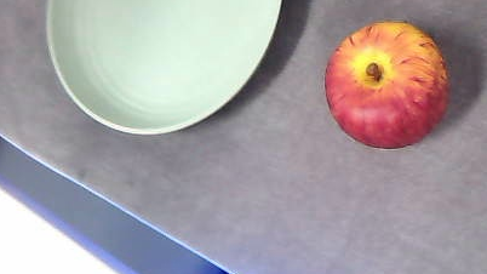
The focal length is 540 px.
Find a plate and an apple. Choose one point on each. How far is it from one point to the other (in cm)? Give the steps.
Plate: at (164, 21), depth ≈ 42.0 cm
Apple: at (385, 83), depth ≈ 30.4 cm
Difference across the image ≈ 17.3 cm
Depth difference = 42.0 − 30.4 = 11.6 cm
Distance = √(difference across the image² + depth difference²) = √(17.3² + 11.6²) = 20.8 cm
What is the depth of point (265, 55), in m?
0.397
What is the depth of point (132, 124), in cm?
40.5
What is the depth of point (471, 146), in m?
0.348
